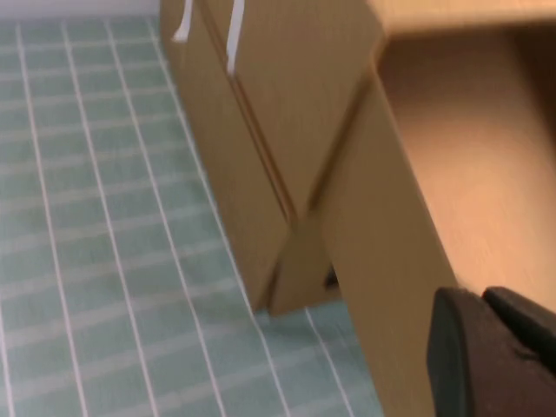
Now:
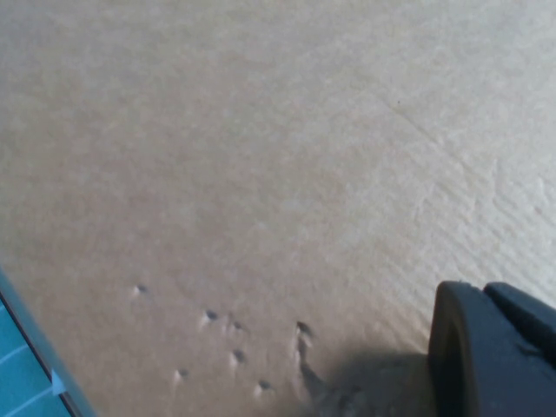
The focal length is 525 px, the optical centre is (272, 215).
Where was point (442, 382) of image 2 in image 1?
on the gripper
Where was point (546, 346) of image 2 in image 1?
on the gripper
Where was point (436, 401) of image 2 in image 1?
on the gripper
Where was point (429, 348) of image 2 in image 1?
on the gripper
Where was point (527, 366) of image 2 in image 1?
on the gripper
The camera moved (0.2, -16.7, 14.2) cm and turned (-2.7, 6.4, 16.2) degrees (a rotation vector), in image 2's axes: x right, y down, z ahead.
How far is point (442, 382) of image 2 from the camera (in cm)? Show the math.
Match in image 1: it moves with the camera, so can't triangulate
Depth by eye ≈ 10.8 cm
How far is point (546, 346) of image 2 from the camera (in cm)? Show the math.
Match in image 1: it moves with the camera, so can't triangulate
Depth by eye ≈ 8.9 cm
